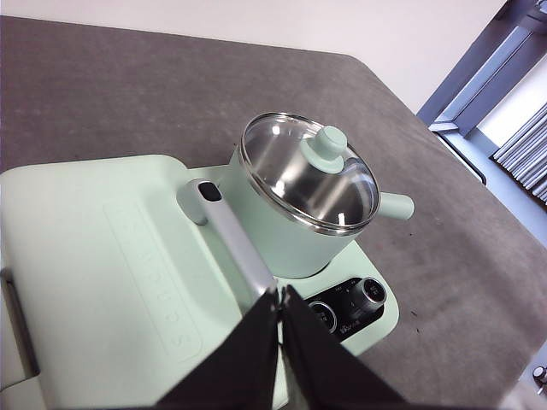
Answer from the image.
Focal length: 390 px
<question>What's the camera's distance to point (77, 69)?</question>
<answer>about 22 in</answer>
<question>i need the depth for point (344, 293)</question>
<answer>about 16 in</answer>
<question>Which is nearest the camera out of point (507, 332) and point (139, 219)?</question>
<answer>point (139, 219)</answer>
